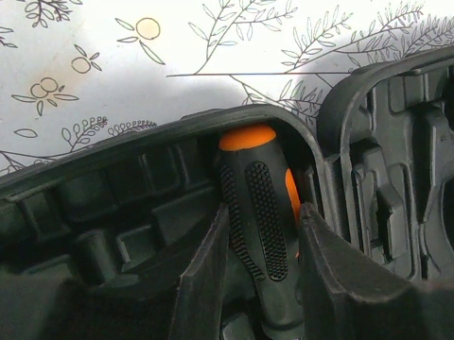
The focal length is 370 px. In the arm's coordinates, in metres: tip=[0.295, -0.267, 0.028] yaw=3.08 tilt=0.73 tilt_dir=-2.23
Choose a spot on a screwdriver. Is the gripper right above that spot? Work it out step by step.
Screwdriver: pixel (259, 186)
Going straight down, the gripper lands at: (261, 211)
Offset right in the picture ≈ -0.005 m
Offset up in the picture ≈ 0.015 m
Picture right, in the arm's axes = (cos(yaw), sin(yaw)) = (cos(3.08), sin(3.08)) = (-0.998, 0.062)
Picture up, in the arm's axes = (-sin(yaw), cos(yaw)) = (-0.062, -0.998)
Move = offset right × picture right + offset up × picture up = -0.005 × (-0.998, 0.062) + 0.015 × (-0.062, -0.998) = (0.004, -0.015) m
New position = tip + move = (0.295, -0.267) + (0.004, -0.015) = (0.299, -0.282) m
Distance to move = √(0.004² + (-0.015)²) = 0.016 m
Lined up (within 0.02 m)? 0.016 < 0.02, so yes
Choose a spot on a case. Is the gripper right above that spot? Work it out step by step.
Case: pixel (423, 167)
Going straight down, the gripper lands at: (261, 211)
Offset right in the picture ≈ 0.102 m
Offset up in the picture ≈ 0.002 m
Picture right, in the arm's axes = (cos(yaw), sin(yaw)) = (cos(3.08), sin(3.08)) = (-0.998, 0.062)
Picture up, in the arm's axes = (-sin(yaw), cos(yaw)) = (-0.062, -0.998)
Move = offset right × picture right + offset up × picture up = 0.102 × (-0.998, 0.062) + 0.002 × (-0.062, -0.998) = (-0.102, 0.004) m
New position = tip + move = (0.295, -0.267) + (-0.102, 0.004) = (0.193, -0.263) m
Distance to move = √((-0.102)² + 0.004²) = 0.102 m
Lined up (within 0.02 m)? 0.102 ≥ 0.02, so no
